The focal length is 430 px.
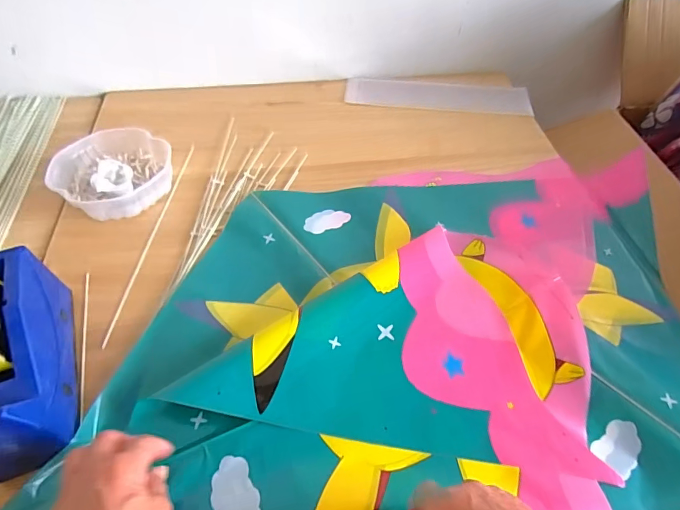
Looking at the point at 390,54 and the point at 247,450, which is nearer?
the point at 247,450

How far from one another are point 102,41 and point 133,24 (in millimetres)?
64

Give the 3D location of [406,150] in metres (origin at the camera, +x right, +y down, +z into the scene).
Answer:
(0.116, -0.181, 0.731)

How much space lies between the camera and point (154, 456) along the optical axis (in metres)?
0.363

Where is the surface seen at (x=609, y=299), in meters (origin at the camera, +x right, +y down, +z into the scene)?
(0.347, 0.057, 0.524)

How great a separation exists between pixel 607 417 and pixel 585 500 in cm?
9.4

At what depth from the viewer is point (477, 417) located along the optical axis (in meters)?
0.431

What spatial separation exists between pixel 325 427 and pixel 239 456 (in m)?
0.085

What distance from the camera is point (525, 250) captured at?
1.861 ft

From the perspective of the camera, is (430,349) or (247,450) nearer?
(247,450)

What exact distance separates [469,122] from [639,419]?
1.772 ft

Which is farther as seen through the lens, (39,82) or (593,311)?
(39,82)

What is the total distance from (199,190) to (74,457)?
407 mm

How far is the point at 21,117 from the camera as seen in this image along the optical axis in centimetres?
79.5

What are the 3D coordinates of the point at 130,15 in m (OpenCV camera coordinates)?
(-0.360, -0.415, 0.772)

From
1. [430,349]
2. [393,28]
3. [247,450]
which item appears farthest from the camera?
[393,28]

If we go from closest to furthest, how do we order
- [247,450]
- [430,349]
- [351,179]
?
[247,450]
[430,349]
[351,179]

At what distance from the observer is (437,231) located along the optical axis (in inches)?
21.75

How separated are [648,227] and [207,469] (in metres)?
0.698

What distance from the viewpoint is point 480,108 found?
78.4cm

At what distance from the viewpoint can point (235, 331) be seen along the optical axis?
0.508 meters

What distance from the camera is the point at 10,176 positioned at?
698 millimetres

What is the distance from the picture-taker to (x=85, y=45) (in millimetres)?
794
